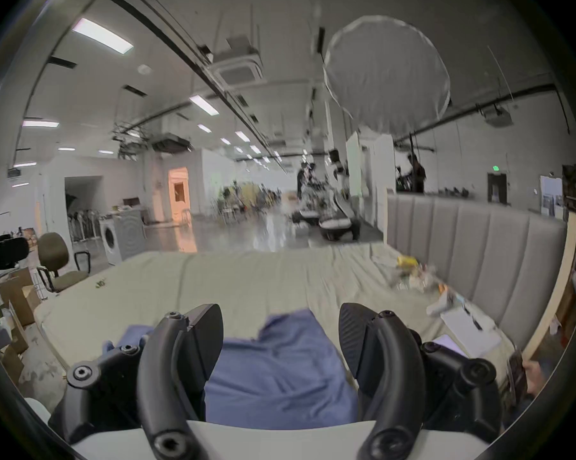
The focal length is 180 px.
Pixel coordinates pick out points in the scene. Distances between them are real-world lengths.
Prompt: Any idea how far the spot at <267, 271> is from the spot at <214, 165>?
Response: 25.5 feet

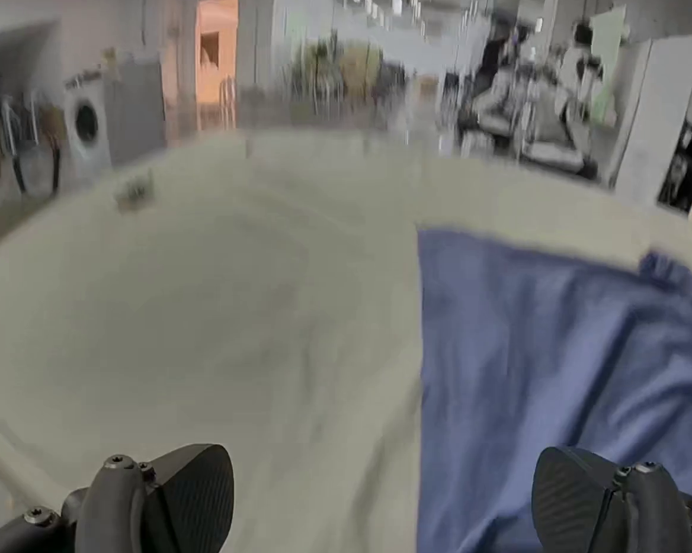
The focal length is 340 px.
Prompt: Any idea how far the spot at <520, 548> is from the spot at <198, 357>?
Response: 1.0 feet

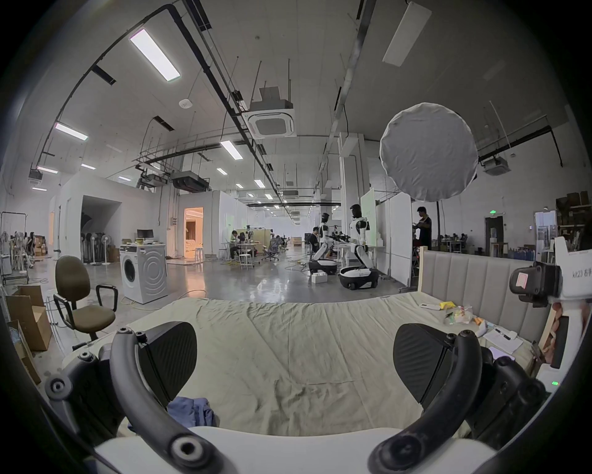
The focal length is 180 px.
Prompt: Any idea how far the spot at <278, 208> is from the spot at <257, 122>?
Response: 17.3 feet

